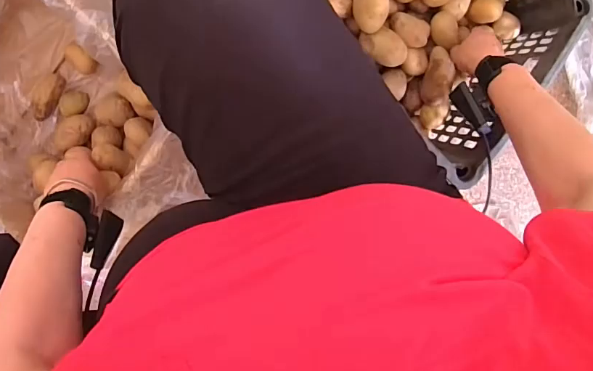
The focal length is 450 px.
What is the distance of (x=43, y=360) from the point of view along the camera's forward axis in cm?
29.7

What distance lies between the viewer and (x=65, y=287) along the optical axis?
0.364m

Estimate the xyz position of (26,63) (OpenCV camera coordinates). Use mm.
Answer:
(-458, -190, 637)

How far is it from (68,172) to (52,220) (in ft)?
0.376

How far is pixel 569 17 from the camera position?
0.541 m

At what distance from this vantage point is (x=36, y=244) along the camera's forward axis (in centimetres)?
38.3

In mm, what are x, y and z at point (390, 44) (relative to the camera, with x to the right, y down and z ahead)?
(130, -186, 574)

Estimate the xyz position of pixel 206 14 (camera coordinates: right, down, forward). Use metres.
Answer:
(-0.052, -0.098, 0.241)

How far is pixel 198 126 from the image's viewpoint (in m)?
0.304

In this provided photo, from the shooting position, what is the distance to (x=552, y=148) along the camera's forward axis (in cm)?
37.5

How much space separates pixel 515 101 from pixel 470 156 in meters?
0.104

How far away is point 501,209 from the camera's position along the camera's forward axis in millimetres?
833

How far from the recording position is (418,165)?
0.364 metres

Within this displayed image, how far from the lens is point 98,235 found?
0.477 meters
